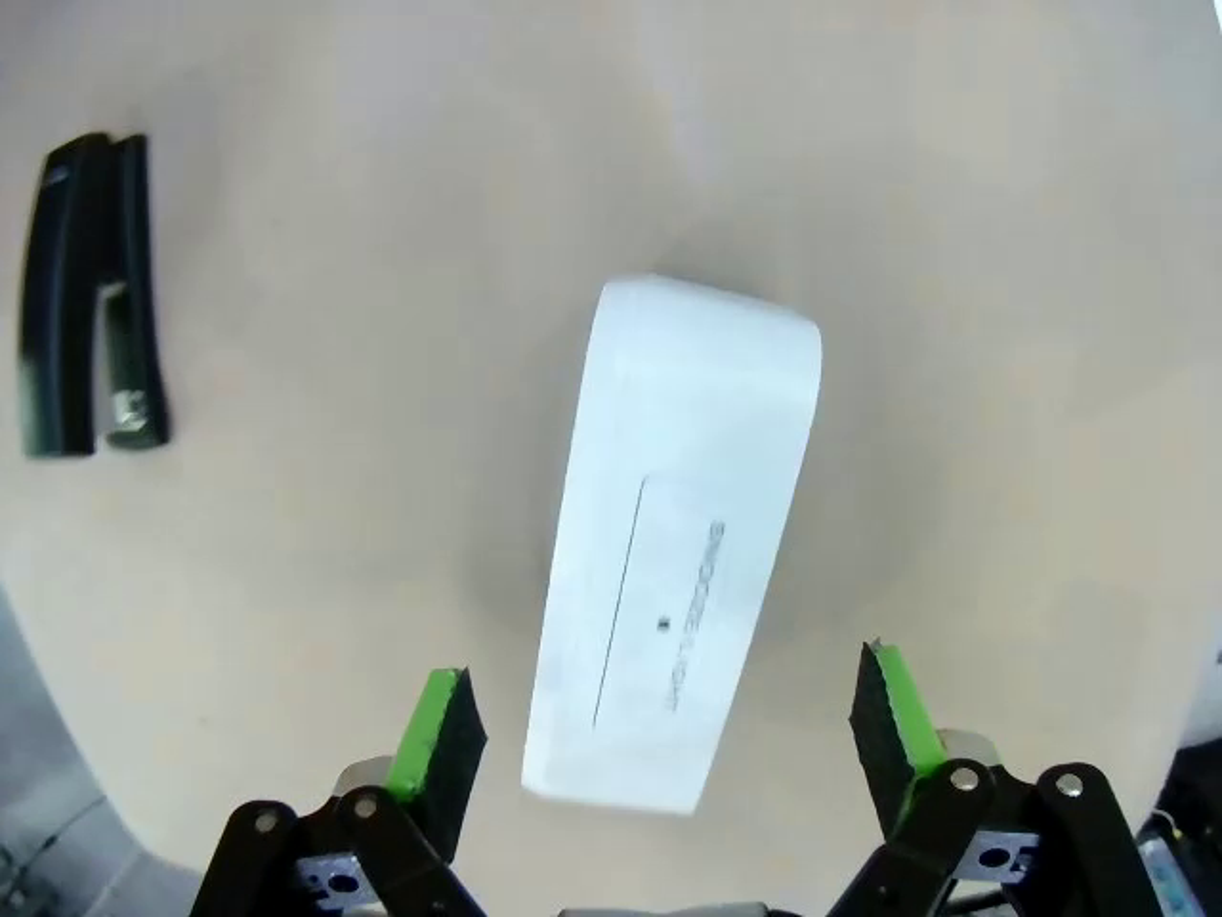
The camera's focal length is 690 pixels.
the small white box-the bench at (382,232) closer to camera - the small white box
